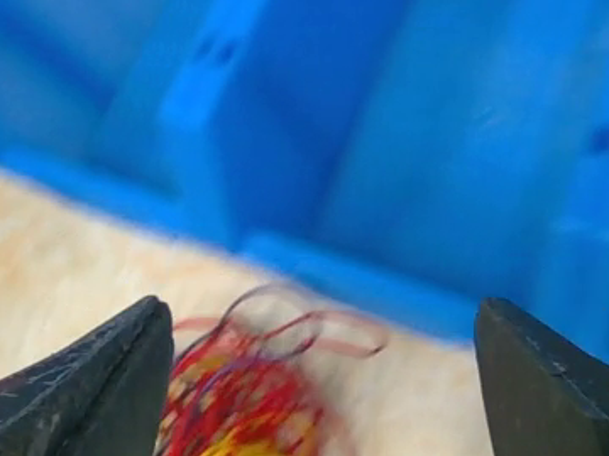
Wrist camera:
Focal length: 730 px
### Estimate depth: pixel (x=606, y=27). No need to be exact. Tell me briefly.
It's about 0.34 m away.

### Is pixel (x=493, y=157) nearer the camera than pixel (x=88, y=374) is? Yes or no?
No

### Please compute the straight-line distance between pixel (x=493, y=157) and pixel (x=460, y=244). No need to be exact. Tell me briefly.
~0.05 m

